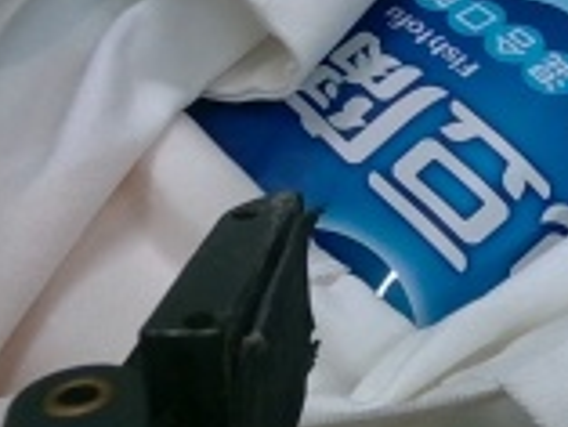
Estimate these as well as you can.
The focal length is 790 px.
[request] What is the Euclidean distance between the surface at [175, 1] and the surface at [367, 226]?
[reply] Approximately 7.7 cm.
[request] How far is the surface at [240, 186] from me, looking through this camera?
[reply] Around 20.3 cm.
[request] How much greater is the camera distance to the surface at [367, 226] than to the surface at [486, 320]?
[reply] My estimate is 4.9 cm.
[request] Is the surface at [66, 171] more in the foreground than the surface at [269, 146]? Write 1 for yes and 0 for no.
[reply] 1
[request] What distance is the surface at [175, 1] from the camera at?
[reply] Approximately 21.2 cm.
